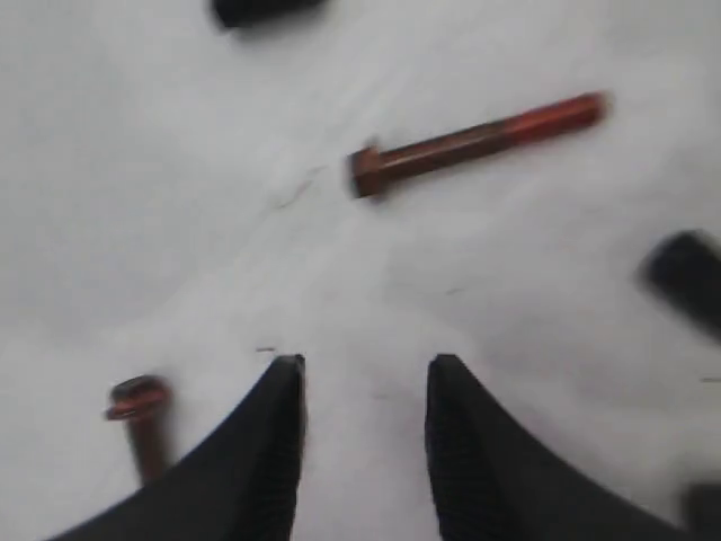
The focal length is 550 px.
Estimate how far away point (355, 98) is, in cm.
19.9
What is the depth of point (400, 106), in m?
0.196
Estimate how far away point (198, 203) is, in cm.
21.2
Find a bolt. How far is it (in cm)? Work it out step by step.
Location: (473, 140)
Endpoints: (349, 176), (606, 103)
Size in pixels = √((606 - 349)² + (176 - 103)²) = 267 px
Physical size ≈ 8.6 cm
Distance = focal length × physical size / size in pixels = 550 × 8.6 / 267 = 17.7 cm
